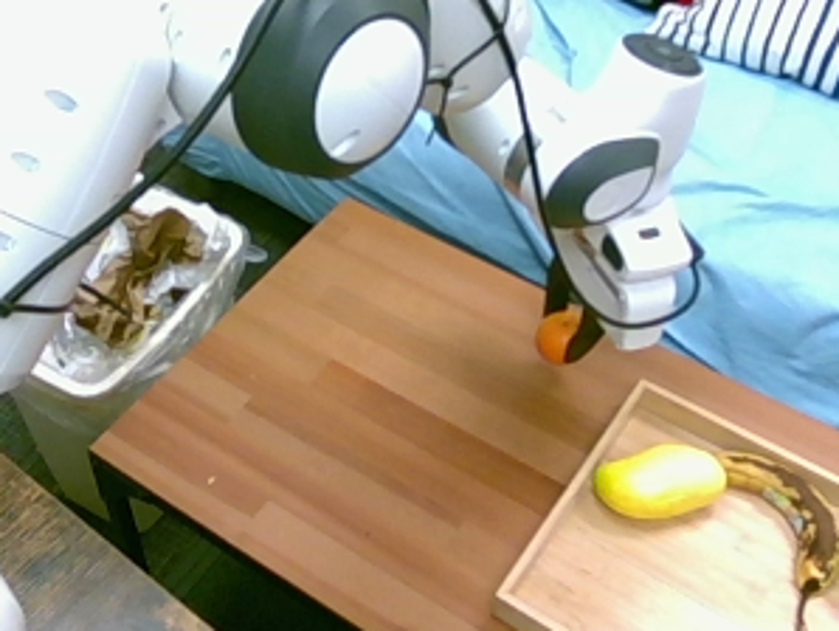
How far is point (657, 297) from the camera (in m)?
0.969
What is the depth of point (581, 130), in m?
0.862
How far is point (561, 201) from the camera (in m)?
0.864
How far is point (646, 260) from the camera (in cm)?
94.7
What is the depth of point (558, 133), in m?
0.866
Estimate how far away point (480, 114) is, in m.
0.686
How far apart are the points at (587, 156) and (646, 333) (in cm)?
21.5
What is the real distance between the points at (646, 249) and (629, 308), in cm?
5.4
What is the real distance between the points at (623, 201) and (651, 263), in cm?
8.7
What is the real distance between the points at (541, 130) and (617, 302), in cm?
20.6
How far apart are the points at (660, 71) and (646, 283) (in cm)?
18.9
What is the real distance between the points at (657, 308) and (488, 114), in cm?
36.4
